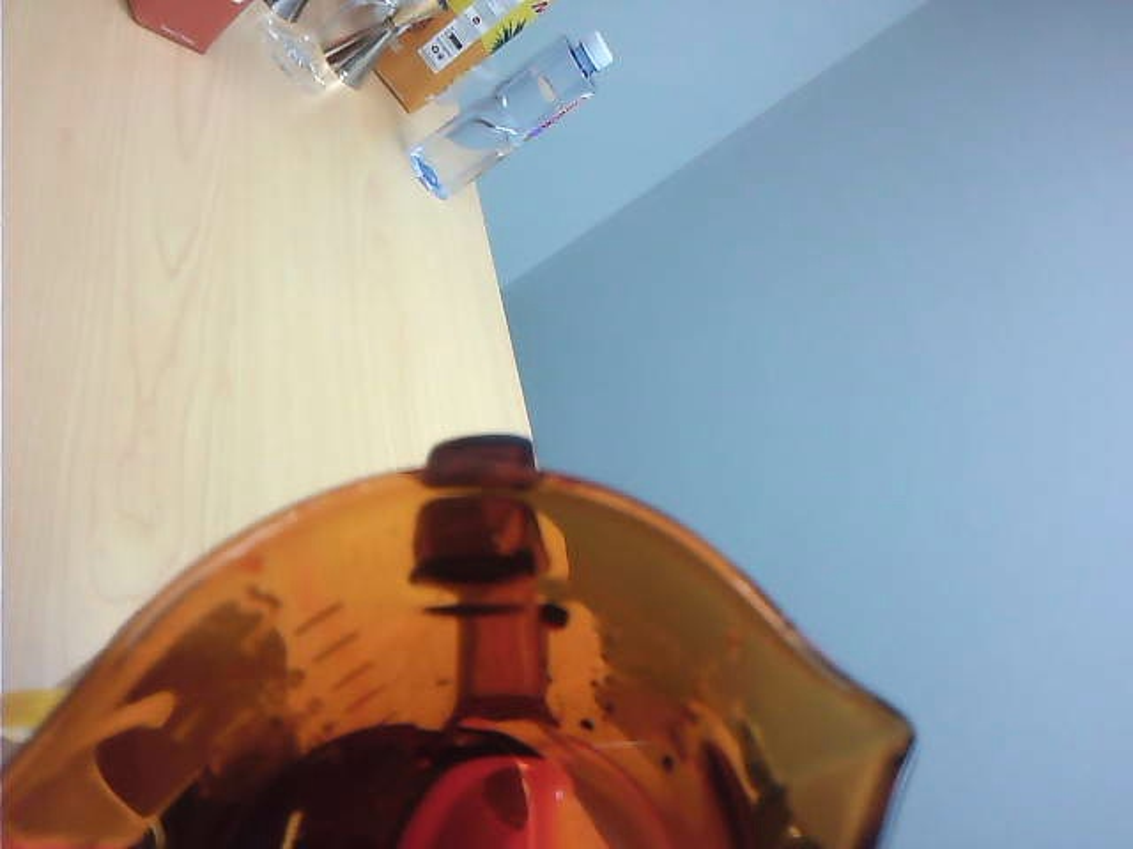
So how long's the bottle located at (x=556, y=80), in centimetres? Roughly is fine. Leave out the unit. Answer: 23
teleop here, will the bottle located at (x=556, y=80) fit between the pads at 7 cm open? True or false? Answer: true
